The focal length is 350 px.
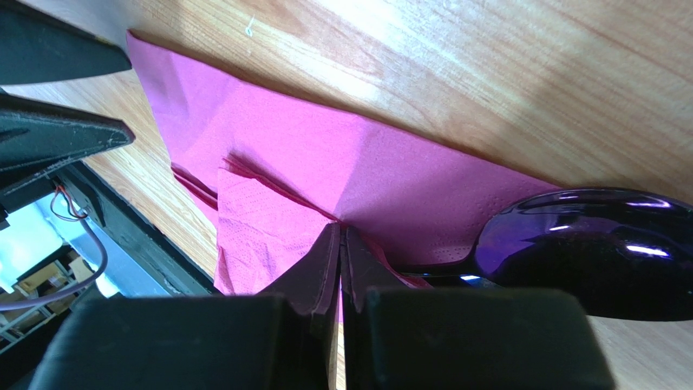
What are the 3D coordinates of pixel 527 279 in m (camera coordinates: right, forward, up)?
(0.049, 0.092, -0.023)

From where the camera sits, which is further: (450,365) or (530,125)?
(530,125)

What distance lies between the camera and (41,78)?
17.3cm

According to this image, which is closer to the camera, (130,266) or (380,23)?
(380,23)

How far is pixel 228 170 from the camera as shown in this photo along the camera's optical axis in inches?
6.70

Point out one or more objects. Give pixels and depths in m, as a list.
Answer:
- spoon (586,244): 0.080 m

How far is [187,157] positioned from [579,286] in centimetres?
19.1

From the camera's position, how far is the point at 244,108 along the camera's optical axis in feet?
0.468

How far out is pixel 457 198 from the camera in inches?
4.15

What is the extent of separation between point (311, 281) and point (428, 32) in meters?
0.068

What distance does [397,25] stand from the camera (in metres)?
0.089

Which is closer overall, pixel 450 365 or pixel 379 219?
pixel 450 365

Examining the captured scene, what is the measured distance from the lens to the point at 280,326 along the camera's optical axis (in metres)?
0.036

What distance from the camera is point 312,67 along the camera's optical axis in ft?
0.370

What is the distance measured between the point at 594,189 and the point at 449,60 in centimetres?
4.6

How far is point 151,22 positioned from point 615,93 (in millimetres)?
170

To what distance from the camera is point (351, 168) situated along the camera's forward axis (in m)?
0.125

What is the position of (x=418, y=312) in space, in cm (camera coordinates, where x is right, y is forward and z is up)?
(0.7, 3.3, -1.1)
